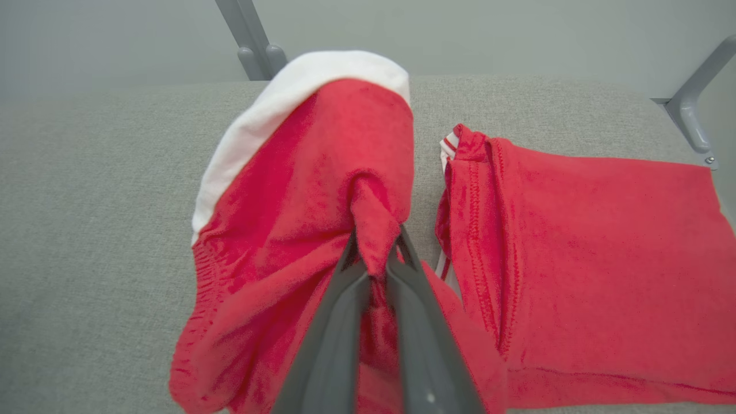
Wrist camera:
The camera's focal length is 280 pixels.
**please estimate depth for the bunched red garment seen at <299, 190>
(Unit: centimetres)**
11.1 centimetres

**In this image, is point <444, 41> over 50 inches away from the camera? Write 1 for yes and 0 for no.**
0

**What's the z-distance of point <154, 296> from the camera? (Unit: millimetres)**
208 millimetres

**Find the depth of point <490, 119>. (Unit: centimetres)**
27.6 centimetres

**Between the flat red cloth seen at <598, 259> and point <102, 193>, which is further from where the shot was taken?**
Point <102, 193>

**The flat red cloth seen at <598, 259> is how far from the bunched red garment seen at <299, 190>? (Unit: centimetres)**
17.5 centimetres

